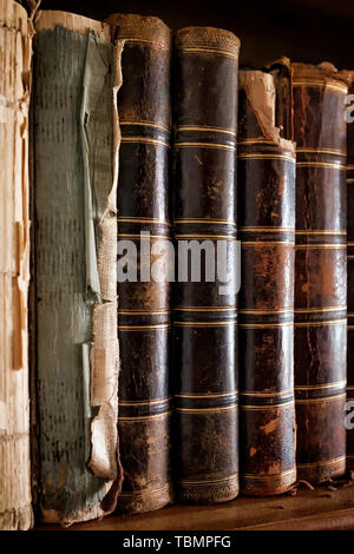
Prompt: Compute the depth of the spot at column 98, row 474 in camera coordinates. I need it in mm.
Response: About 422 mm.

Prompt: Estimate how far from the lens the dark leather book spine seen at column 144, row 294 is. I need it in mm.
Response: About 434 mm.

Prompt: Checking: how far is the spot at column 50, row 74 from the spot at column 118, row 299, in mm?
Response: About 102 mm.

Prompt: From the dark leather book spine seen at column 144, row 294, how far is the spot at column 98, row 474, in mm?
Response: About 81 mm.

